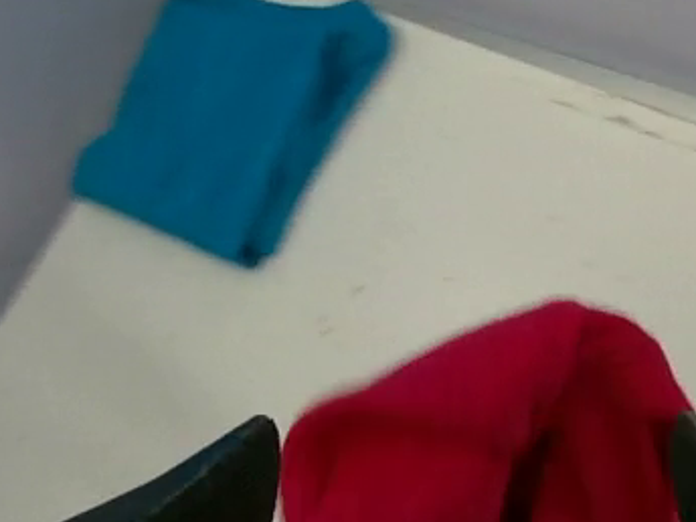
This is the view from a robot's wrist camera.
Estimate the distance from the camera to the spot at (213, 314). Use millimeters. Answer in a sentence. The distance from the camera to the spot at (213, 314) is 621 millimeters.
Estimate the distance from the camera to the spot at (444, 120). Use millimeters. Answer in a sentence. The distance from the camera to the spot at (444, 120) is 576 millimeters.
Estimate the distance from the camera to the spot at (308, 302). Use millimeters. Answer in a sentence. The distance from the camera to the spot at (308, 302) is 582 millimeters.
Estimate the distance from the camera to the spot at (239, 90). Use millimeters. Answer in a sentence. The distance from the camera to the spot at (239, 90) is 643 millimeters.
Estimate the distance from the camera to the spot at (13, 280). Use millimeters. Answer in a sentence. The distance from the camera to the spot at (13, 280) is 804 millimeters.
Estimate the distance from the camera to the spot at (316, 314). Use millimeters. Answer in a sentence. The distance from the camera to the spot at (316, 314) is 575 millimeters.
